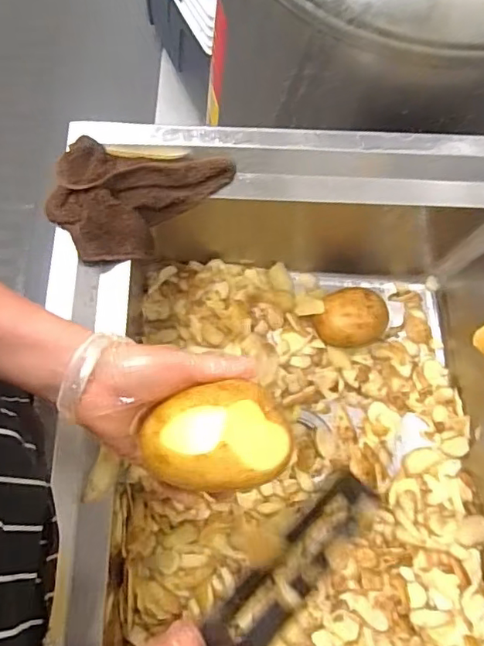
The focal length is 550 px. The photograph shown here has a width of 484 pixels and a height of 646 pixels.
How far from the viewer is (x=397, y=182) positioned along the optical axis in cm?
61.5

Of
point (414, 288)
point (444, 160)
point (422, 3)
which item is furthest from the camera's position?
point (414, 288)

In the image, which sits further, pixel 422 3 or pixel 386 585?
pixel 386 585

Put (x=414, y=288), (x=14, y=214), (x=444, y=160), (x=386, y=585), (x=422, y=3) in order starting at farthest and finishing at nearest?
(x=14, y=214)
(x=414, y=288)
(x=386, y=585)
(x=444, y=160)
(x=422, y=3)

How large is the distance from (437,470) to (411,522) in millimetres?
72

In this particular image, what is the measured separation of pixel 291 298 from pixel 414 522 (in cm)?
31.9

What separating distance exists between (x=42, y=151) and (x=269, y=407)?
1.245 meters

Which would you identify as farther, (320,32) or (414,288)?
(414,288)

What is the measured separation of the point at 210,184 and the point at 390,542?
484mm

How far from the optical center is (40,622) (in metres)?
0.383

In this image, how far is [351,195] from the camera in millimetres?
606

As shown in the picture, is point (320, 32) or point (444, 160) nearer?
point (320, 32)

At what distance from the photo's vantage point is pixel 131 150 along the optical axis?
0.569 m

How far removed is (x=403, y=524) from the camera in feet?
2.418

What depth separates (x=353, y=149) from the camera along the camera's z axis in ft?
1.964

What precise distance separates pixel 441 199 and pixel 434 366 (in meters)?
0.265

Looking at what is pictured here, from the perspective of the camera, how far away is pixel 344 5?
1.725ft

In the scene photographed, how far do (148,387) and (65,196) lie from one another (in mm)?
267

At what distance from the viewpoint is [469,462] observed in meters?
0.761

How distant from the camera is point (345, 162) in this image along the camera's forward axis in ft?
1.967

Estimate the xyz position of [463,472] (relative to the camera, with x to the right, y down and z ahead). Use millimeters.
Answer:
(270, 178, 761)

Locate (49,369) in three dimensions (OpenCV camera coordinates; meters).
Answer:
(-0.135, 0.028, 0.366)

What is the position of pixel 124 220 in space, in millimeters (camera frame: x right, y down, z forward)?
(-127, -113, 552)
